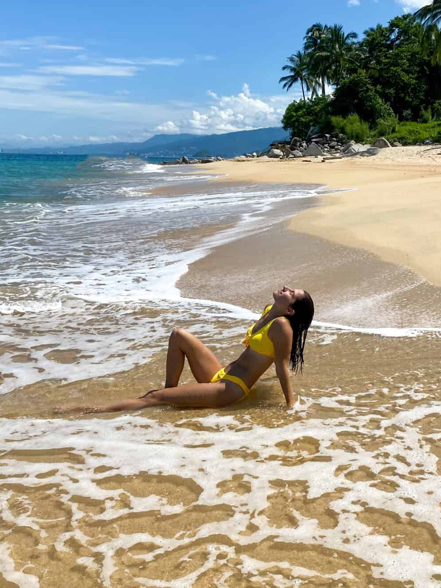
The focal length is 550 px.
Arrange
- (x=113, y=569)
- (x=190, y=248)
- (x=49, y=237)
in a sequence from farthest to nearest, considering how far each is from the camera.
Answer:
1. (x=49, y=237)
2. (x=190, y=248)
3. (x=113, y=569)

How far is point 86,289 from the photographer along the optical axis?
7807 millimetres

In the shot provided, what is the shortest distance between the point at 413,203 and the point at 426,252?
4944 millimetres

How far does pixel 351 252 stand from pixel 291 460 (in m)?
5.86

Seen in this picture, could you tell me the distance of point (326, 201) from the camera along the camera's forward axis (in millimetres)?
15492

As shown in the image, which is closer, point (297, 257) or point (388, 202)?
point (297, 257)

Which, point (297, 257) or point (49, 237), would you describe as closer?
point (297, 257)

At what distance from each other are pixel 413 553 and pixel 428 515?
1.02 feet

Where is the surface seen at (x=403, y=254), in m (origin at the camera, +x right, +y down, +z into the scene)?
(2.74, -0.60, 8.19)

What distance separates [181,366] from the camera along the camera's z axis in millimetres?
4445

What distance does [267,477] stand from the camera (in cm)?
319

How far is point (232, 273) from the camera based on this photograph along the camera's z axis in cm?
839

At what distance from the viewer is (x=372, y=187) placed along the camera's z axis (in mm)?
17985

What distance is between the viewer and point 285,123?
6304 centimetres

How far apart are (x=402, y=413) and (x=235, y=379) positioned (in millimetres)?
1223

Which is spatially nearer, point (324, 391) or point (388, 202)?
point (324, 391)

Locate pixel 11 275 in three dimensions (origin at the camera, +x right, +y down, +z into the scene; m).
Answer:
(-3.29, -0.29, 8.77)

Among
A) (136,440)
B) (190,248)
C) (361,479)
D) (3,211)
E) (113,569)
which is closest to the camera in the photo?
(113,569)

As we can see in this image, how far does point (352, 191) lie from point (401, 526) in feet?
52.9

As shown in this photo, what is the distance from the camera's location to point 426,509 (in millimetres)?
2822

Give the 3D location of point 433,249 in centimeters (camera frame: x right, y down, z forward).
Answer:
(321, -67, 822)

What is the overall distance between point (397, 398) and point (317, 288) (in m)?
3.23

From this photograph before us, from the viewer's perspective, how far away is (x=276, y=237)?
10.7 metres
